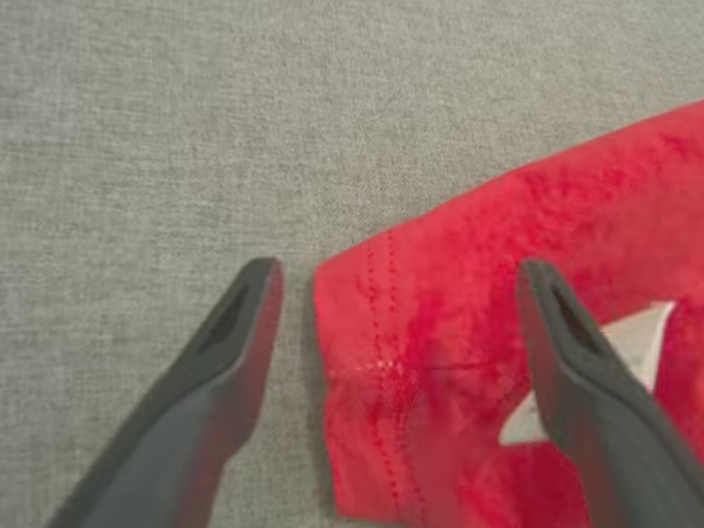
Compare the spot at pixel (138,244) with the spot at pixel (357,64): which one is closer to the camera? spot at pixel (138,244)
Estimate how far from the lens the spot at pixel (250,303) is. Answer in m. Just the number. 0.094
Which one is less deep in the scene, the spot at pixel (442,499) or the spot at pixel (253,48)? spot at pixel (442,499)
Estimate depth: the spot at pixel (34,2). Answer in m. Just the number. 0.140
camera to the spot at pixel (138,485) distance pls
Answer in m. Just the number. 0.067
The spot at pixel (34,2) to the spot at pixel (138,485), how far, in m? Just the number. 0.125
